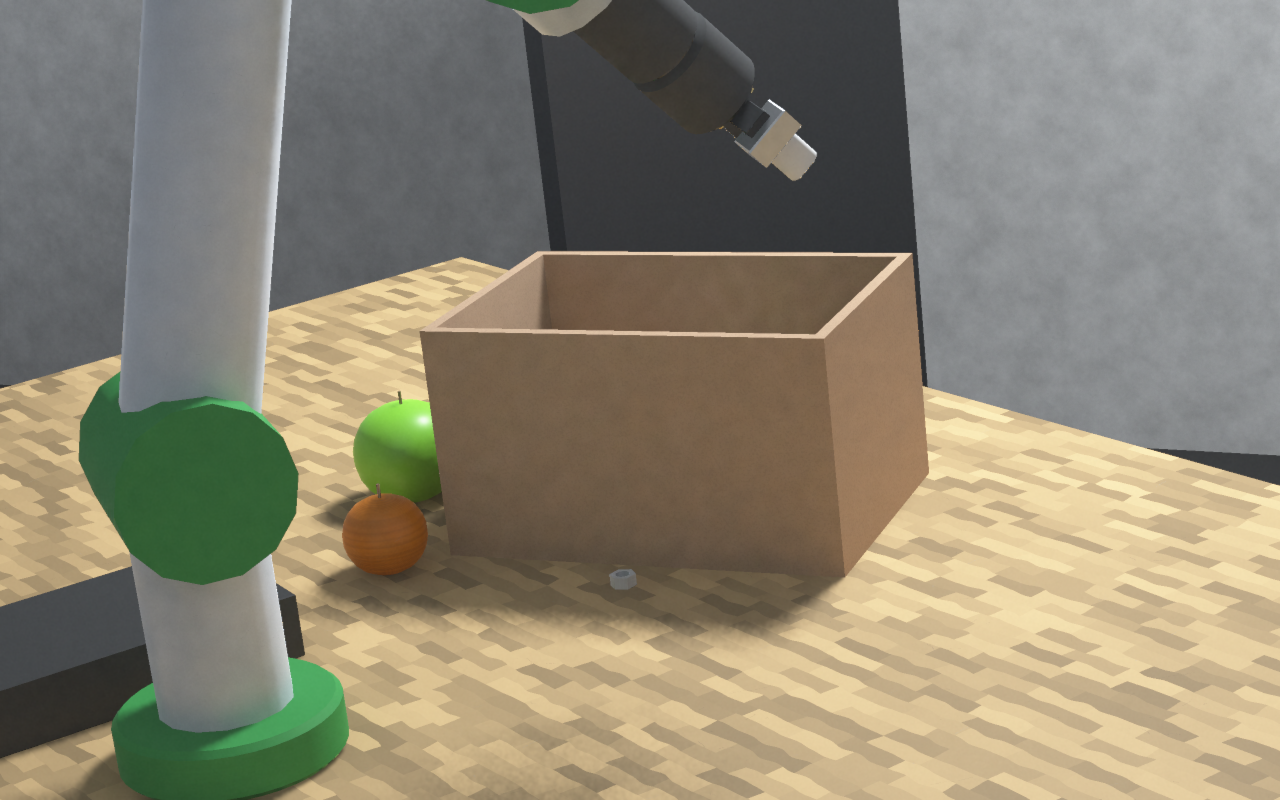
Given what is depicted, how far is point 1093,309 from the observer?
163.83 inches

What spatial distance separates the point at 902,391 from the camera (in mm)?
1877

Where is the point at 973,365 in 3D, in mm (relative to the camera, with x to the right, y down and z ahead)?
(547, -57, 4286)

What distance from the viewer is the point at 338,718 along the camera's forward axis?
1584 mm

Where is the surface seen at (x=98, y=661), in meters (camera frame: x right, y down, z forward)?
(-0.344, 0.166, 1.660)

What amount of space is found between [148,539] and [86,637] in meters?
0.231

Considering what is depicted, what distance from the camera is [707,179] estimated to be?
3087 millimetres

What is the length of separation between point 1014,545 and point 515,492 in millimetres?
351

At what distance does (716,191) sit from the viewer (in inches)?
122.00

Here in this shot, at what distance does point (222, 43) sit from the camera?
4.758 ft

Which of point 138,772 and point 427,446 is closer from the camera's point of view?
point 138,772

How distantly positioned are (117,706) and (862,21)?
175.3 cm

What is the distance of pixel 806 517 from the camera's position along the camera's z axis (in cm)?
176.6

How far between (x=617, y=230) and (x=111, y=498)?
158.2 cm

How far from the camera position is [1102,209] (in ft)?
13.449

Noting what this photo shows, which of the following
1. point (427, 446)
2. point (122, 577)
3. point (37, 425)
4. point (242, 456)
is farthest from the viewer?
point (37, 425)

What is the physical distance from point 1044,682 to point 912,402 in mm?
364

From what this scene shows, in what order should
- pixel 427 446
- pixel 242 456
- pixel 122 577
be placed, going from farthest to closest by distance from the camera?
pixel 427 446, pixel 122 577, pixel 242 456

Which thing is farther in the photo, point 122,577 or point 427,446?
point 427,446

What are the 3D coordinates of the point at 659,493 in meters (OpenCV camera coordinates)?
(0.013, 0.065, 1.804)

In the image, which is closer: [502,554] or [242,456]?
[242,456]

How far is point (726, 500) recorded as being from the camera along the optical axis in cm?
178.5

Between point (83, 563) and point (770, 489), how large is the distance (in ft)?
1.772
